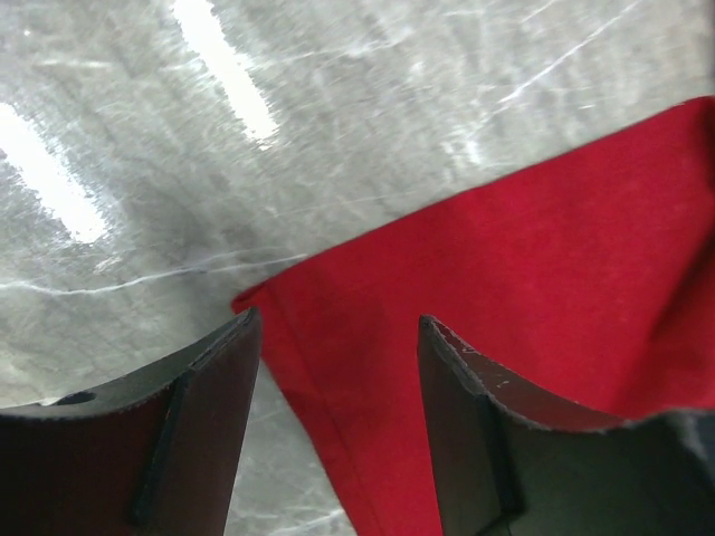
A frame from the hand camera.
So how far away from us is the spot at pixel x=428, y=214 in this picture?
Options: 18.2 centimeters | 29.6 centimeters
18.2 centimeters
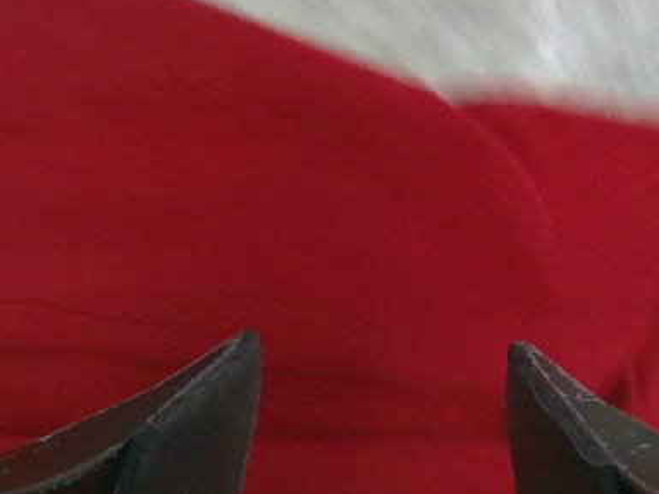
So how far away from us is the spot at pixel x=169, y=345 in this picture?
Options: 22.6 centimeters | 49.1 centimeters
22.6 centimeters
